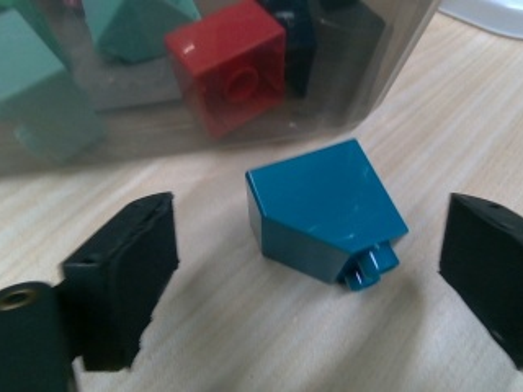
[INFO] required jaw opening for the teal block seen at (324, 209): 4 cm
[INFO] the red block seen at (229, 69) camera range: 9 cm
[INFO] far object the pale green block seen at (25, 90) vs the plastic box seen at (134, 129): the plastic box
